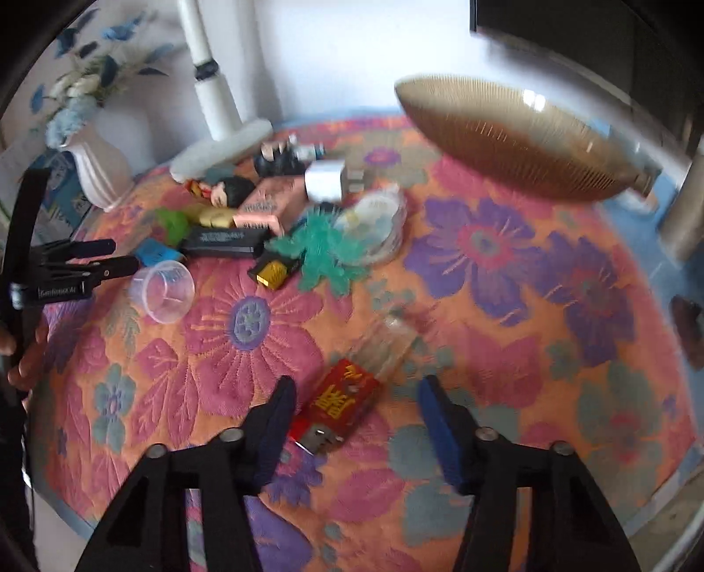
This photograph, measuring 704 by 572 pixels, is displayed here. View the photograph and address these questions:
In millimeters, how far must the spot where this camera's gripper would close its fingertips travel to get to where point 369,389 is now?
11

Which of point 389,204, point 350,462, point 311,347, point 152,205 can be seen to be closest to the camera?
point 350,462

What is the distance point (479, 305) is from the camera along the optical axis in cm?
14.6

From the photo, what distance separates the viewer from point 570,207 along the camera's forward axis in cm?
19.0

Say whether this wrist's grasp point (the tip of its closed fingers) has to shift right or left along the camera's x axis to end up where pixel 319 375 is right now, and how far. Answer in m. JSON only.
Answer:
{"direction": "left", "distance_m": 0.019}

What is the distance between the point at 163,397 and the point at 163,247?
0.424 feet

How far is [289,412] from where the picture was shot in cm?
10.3

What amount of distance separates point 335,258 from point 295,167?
120mm

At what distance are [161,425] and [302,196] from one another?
189mm

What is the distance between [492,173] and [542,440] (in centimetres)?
18.7

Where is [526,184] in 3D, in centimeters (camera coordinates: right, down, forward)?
(13.0, -9.6, 15.8)

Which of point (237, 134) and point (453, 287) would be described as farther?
point (237, 134)

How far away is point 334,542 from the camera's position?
0.09 m

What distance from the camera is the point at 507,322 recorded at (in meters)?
0.14

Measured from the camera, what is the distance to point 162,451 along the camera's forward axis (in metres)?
0.06

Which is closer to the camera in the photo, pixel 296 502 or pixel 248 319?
pixel 296 502

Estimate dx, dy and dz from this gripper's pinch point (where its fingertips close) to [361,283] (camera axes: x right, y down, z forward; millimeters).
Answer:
(3, -53, 32)

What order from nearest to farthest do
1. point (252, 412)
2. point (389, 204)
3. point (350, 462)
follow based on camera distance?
1. point (252, 412)
2. point (350, 462)
3. point (389, 204)

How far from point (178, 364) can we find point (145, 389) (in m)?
0.03

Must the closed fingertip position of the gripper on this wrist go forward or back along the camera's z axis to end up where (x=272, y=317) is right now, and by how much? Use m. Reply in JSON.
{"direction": "forward", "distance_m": 0.025}

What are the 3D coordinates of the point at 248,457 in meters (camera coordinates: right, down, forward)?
(-0.031, 0.043, 0.068)

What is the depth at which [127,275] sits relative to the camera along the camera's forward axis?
183 millimetres

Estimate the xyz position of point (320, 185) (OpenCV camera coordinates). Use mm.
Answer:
(-27, -96, 192)

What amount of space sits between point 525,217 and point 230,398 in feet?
0.81

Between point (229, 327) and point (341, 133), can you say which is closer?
point (229, 327)

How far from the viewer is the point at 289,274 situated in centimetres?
16.8

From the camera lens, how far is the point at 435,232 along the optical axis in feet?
0.58
